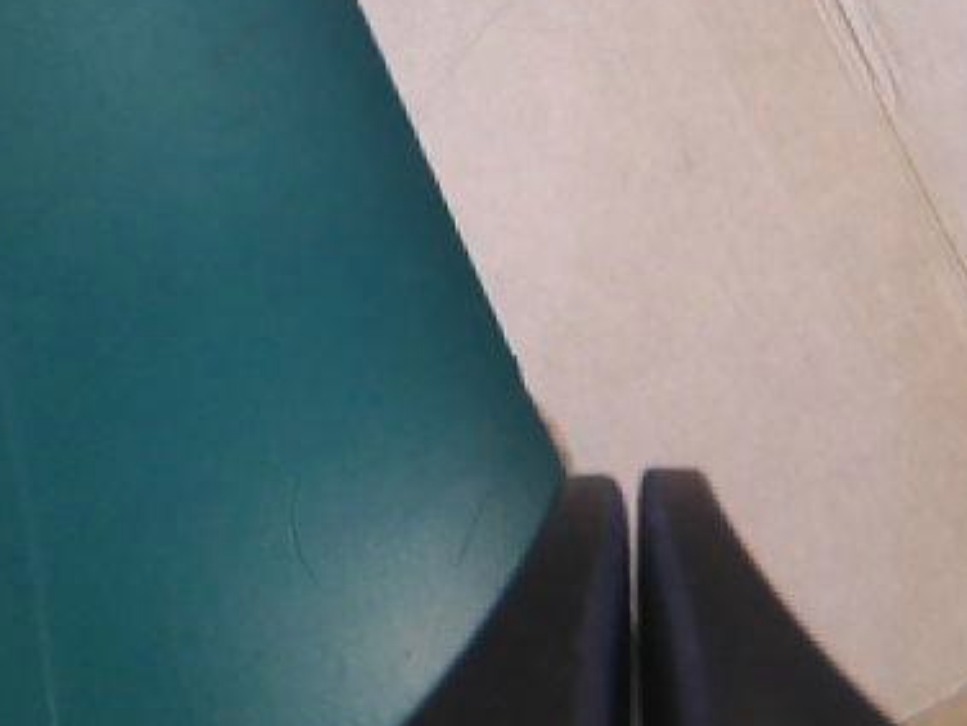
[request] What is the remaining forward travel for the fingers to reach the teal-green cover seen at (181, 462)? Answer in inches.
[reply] 7.1 inches
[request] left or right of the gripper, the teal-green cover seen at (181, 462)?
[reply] Left
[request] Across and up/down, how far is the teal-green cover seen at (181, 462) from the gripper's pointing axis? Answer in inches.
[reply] Left 4.3 inches / down 3.8 inches
